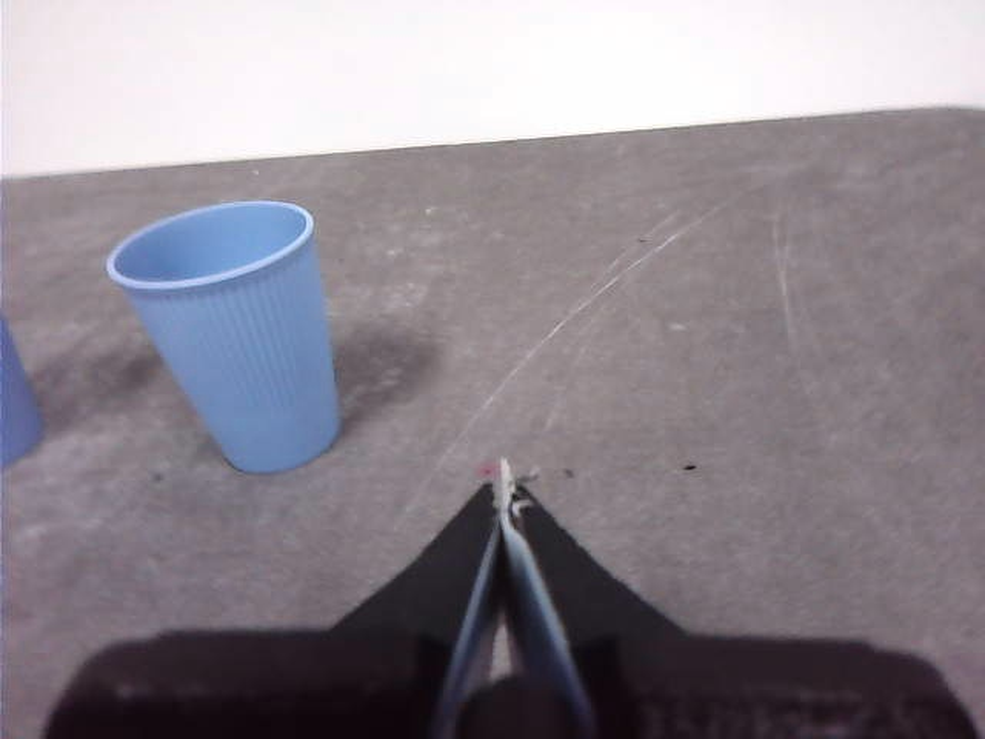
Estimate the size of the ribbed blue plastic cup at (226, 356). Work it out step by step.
Physical span ≈ 12.2 cm
Opposite edges: (204, 208), (243, 470)
Span in the image = √((243 - 204)² + (470 - 208)²) = 265 px
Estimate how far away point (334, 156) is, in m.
0.74
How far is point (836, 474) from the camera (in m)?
0.29
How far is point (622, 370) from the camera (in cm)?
36.4
